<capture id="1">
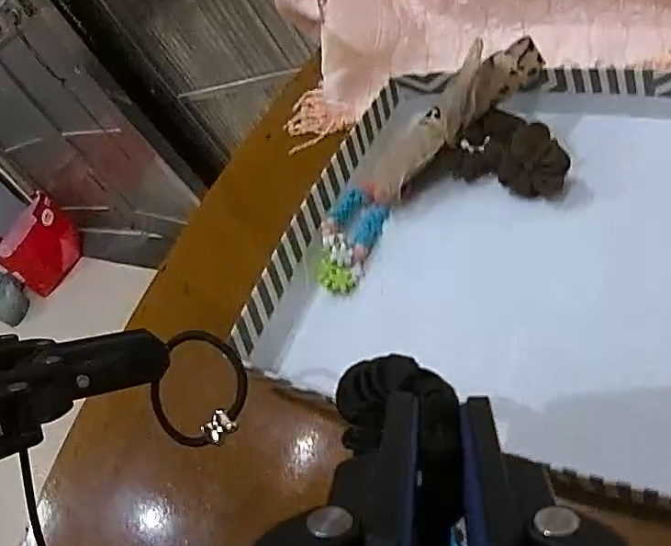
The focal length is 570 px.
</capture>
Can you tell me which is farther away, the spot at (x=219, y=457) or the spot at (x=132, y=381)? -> the spot at (x=219, y=457)
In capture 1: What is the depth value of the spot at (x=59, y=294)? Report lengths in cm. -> approx. 244.7 cm
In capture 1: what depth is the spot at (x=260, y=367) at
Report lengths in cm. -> approx. 31.5 cm
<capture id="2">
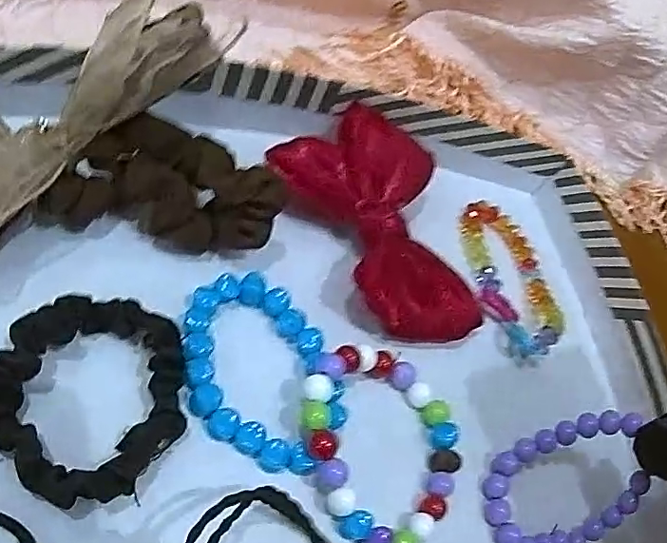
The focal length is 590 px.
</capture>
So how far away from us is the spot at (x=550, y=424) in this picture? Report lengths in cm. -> approx. 23.6 cm
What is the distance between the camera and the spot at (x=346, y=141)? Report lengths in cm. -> approx. 24.6 cm
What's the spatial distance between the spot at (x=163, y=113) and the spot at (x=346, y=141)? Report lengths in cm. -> approx. 7.7 cm
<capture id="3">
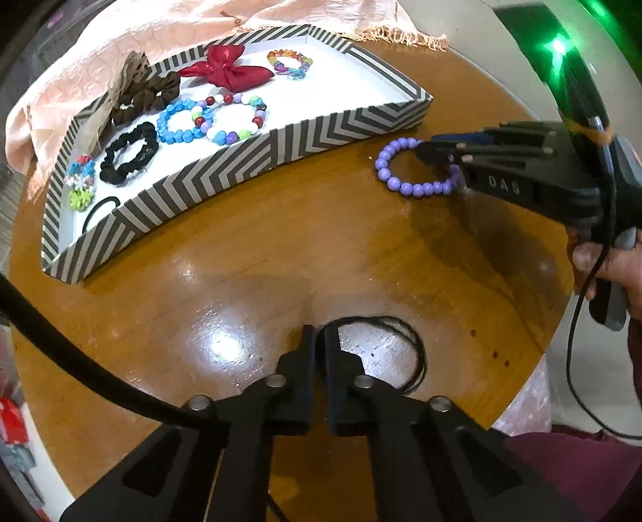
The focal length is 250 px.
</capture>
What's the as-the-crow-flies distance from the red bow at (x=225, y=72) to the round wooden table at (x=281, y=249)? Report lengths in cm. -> approx. 19.6 cm
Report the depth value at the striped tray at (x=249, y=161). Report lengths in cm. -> approx. 13.5 cm
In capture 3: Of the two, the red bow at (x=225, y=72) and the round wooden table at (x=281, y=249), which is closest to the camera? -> the round wooden table
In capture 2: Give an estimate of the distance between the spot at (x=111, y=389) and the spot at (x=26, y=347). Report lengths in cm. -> approx. 3.0 cm
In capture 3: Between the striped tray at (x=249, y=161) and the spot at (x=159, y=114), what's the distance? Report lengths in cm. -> approx. 13.9 cm
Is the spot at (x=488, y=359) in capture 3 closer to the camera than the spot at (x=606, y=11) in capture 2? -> yes
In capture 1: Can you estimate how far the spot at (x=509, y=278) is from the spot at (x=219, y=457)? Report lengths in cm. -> approx. 19.4 cm
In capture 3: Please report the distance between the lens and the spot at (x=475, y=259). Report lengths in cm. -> approx. 15.2 cm
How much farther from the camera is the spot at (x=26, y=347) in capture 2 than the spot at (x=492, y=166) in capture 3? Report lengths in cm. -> 5.9 cm
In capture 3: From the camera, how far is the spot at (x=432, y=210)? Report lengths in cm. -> approx. 16.0 cm
